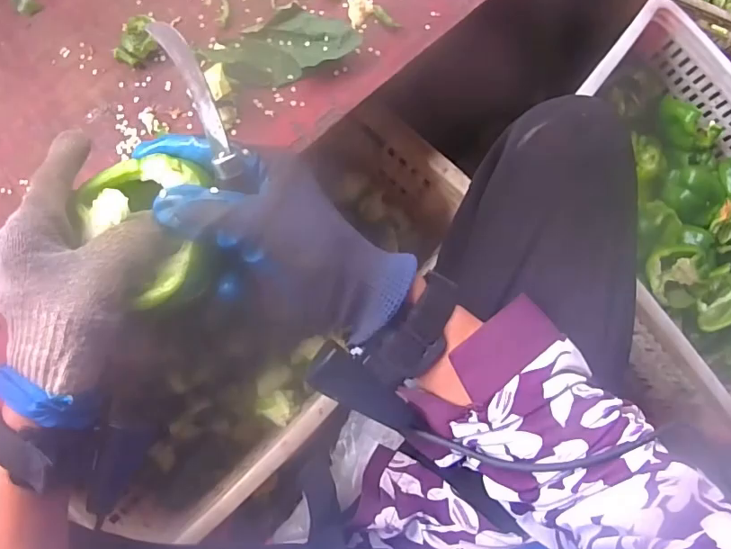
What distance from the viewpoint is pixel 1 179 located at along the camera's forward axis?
395mm

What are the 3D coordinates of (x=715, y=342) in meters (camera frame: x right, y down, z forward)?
(0.519, 0.115, 0.696)

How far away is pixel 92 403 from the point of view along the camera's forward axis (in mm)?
274

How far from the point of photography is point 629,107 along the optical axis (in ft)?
2.307

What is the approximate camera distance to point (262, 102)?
0.419 m

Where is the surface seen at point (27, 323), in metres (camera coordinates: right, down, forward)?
(-0.172, 0.030, 0.247)

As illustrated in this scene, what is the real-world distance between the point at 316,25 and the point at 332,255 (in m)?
0.236

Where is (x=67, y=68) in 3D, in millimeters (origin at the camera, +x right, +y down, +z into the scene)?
(-260, -178, 411)

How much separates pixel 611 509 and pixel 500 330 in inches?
5.09

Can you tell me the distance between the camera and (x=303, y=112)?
42.0 cm

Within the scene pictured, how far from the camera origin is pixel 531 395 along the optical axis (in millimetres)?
298

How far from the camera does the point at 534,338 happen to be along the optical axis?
312 mm

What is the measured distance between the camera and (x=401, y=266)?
0.304 metres

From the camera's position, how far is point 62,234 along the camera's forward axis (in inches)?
10.53
